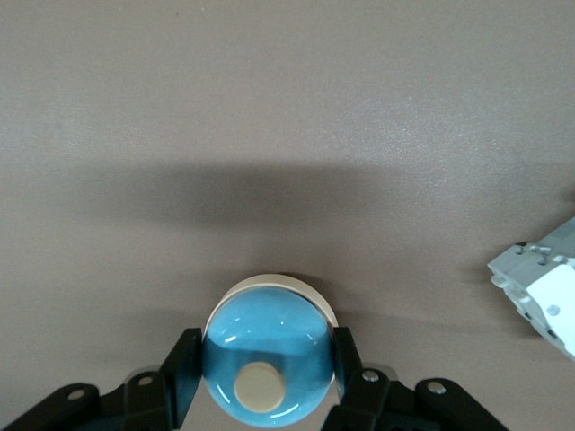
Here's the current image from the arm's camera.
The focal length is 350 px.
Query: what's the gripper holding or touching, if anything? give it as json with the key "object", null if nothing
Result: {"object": "round blue thing with a beige rim"}
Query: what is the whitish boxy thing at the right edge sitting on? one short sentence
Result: it's sitting on a plain greyish-beige surface.
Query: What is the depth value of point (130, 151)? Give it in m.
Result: 0.174 m.
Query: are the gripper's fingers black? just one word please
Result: yes
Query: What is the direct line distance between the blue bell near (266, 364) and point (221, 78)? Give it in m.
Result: 0.127 m.
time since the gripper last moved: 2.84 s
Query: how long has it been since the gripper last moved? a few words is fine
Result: 2.84 seconds
